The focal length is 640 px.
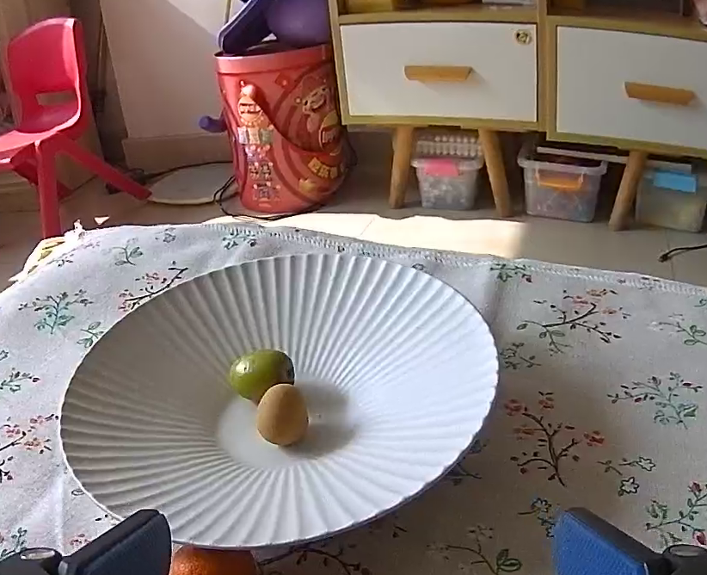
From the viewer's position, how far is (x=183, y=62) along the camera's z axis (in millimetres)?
1562

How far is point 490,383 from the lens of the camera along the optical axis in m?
0.27

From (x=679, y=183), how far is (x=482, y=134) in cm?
38.6

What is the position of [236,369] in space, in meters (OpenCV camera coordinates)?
(-0.059, 0.041, 0.318)

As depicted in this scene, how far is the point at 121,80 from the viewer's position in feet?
5.39

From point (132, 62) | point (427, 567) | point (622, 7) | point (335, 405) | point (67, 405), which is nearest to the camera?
point (427, 567)

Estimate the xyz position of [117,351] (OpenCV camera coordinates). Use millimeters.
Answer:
(-126, 32, 324)

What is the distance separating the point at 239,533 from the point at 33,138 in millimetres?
1349

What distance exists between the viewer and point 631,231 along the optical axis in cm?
115.8

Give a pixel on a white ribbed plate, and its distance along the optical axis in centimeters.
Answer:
(402, 332), 33.3 centimeters

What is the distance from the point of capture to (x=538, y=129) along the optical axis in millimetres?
1103

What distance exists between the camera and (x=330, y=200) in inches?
53.85

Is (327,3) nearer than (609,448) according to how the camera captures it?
No

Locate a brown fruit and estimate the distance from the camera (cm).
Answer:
[282,414], 28.6 cm

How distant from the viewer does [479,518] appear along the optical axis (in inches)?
9.99

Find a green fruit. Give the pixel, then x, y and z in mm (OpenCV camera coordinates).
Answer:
[261,374], at (-46, 42, 314)

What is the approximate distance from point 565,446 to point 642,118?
0.91m

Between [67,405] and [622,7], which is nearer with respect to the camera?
[67,405]

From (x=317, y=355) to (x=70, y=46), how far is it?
1.24 metres

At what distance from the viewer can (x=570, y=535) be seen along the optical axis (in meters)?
0.12
